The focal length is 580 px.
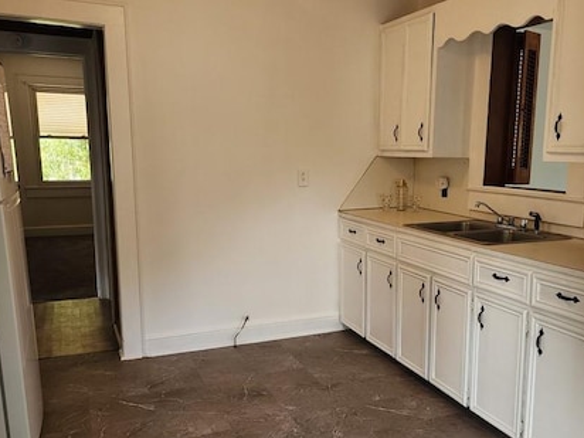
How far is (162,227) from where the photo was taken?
3762mm

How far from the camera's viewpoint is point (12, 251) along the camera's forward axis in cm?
248

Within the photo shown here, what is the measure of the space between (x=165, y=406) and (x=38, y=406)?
1.95 ft

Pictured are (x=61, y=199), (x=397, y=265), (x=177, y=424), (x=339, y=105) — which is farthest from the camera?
(x=61, y=199)

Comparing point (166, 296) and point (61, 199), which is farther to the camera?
point (61, 199)

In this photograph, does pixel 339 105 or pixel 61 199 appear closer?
pixel 339 105

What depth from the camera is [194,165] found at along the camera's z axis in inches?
149

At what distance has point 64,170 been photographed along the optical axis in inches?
356

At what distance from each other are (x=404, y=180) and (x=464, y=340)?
1.75 meters

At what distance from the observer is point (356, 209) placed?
422 cm

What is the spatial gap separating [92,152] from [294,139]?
1937 millimetres

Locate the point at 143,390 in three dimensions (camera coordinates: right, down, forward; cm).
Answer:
(-82, 96, 328)

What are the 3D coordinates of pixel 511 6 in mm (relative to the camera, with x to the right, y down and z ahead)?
(1084, -1047, 2876)

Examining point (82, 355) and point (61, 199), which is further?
point (61, 199)

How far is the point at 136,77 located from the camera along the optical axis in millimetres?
3618

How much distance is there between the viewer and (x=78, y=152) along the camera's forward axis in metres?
9.04

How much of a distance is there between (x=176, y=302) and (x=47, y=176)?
599 cm

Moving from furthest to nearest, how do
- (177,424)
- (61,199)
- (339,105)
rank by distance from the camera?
(61,199)
(339,105)
(177,424)

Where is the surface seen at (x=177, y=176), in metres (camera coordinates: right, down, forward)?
(-0.71, -0.26, 3.76)

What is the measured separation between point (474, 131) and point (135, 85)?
2075 mm

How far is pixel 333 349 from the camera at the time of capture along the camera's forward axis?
3.87 metres

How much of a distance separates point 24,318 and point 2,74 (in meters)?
1.07

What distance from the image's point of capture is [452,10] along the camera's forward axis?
10.9ft
